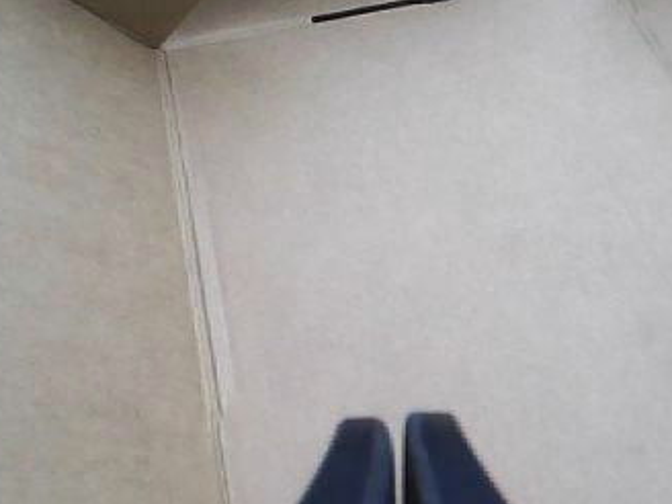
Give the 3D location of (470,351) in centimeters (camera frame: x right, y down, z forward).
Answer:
(3.9, 2.9, 29.1)

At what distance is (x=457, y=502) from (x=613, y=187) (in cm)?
24.8

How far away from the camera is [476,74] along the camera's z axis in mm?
366

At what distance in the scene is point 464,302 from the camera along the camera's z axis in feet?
0.99

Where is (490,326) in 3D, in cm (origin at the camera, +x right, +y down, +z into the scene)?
(4.5, 2.2, 29.6)

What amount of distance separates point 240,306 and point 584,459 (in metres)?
0.11

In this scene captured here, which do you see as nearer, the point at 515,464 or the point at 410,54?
the point at 515,464

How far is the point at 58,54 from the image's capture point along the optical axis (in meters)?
0.35

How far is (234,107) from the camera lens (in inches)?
14.56

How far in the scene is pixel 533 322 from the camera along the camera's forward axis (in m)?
0.29

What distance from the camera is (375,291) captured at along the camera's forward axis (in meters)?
0.31

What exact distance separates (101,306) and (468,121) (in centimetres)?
14.2

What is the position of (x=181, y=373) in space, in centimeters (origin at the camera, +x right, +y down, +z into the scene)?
(-4.4, 3.5, 29.4)

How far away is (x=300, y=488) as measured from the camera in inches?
10.64

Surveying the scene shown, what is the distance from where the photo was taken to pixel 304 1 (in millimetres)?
406

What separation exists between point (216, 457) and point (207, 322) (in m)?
0.04

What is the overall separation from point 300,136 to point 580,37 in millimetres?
112

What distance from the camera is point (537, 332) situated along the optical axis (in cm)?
29.2

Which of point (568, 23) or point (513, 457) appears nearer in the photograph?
point (513, 457)

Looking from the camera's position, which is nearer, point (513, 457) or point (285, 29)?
point (513, 457)

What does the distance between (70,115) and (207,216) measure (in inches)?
2.12
